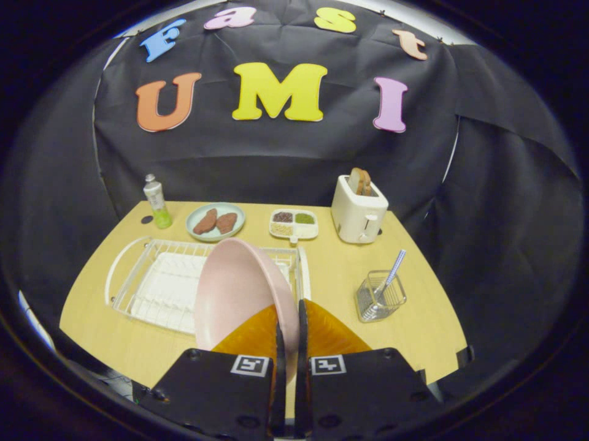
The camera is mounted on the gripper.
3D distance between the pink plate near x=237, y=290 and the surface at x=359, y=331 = 32.3 cm
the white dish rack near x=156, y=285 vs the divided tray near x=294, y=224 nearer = the white dish rack
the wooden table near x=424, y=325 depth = 35.6 cm
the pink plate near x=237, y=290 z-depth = 22.0 cm
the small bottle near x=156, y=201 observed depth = 55.3 cm
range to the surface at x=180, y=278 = 42.7 cm
